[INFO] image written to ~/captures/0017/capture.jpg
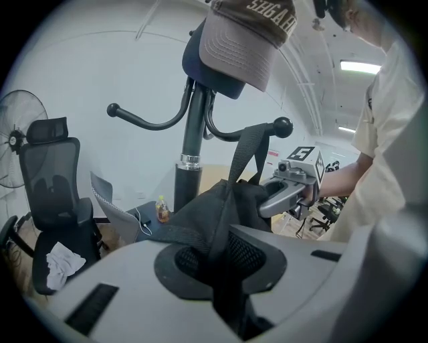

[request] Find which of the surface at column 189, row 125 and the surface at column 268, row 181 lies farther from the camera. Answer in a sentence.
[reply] I'd go with the surface at column 268, row 181.
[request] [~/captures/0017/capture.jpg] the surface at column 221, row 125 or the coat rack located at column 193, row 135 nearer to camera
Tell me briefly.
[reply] The coat rack located at column 193, row 135.
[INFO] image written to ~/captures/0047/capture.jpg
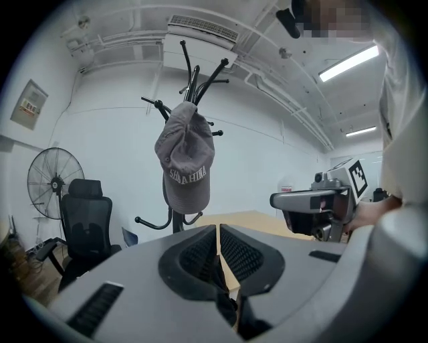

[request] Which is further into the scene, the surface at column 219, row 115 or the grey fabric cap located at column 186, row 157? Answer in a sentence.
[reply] The surface at column 219, row 115 is deeper.
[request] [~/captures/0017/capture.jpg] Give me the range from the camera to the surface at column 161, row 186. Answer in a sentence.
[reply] I'd estimate 108.6cm.
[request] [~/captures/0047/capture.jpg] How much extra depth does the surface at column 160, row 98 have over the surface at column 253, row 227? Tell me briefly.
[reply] Estimated 24.3cm.
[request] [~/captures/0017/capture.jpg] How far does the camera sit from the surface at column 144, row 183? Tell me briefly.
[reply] About 97.3cm.
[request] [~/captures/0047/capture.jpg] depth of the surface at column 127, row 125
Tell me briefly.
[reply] Roughly 100.2cm.
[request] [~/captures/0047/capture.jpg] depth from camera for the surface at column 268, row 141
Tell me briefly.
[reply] About 183.8cm from the camera.
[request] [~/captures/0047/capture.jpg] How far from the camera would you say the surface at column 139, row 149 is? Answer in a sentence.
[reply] The camera is 106.1cm from the surface at column 139, row 149.
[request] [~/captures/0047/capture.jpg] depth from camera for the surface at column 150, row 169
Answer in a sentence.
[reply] It's roughly 110.2cm from the lens.
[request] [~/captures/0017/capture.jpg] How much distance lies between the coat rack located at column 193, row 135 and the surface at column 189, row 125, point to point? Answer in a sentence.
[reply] They're about 1.8cm apart.
